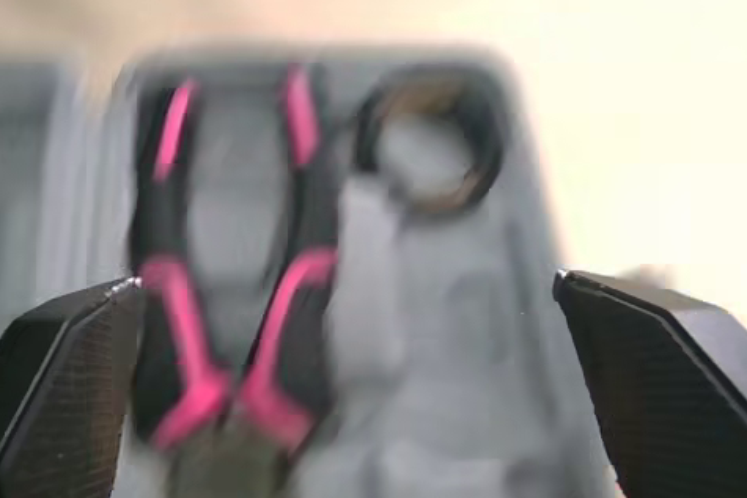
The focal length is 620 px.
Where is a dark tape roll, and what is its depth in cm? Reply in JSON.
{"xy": [453, 98], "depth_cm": 20.0}
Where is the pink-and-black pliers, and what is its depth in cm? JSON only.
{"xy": [184, 391], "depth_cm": 15.1}
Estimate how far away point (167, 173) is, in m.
0.177
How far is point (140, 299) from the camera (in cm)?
10.0
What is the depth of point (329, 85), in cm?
20.2
